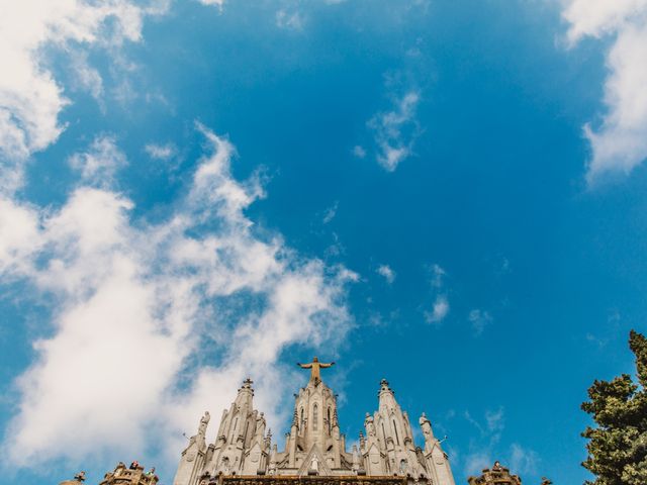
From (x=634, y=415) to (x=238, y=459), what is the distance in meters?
28.5

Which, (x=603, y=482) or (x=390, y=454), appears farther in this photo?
(x=390, y=454)

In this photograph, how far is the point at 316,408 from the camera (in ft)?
154

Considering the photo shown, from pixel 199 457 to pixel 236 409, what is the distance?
803cm

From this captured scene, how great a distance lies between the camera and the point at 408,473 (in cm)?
3244

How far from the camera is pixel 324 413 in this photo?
4597 centimetres

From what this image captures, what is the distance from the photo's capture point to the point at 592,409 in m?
18.8

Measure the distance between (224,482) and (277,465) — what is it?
1718cm

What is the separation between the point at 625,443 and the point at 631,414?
130 centimetres

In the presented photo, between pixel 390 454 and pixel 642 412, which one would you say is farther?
pixel 390 454

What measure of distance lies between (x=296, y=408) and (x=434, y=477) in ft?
64.1

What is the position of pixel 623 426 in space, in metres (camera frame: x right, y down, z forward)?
(12.79, 7.87, 17.53)

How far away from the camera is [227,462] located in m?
33.7

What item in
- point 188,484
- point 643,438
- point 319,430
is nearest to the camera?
point 643,438

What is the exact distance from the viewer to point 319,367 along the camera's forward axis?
183ft

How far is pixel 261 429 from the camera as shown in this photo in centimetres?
3959

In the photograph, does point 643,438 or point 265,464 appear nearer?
point 643,438

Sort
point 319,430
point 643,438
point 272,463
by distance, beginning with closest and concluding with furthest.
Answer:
point 643,438 → point 272,463 → point 319,430

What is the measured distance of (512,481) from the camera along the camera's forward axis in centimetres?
2064

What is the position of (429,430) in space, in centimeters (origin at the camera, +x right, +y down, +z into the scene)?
(940, 1677, 3656)

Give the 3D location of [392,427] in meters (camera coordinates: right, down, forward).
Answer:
(6.53, 17.49, 38.75)

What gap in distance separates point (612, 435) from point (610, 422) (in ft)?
2.99

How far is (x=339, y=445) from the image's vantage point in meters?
40.2
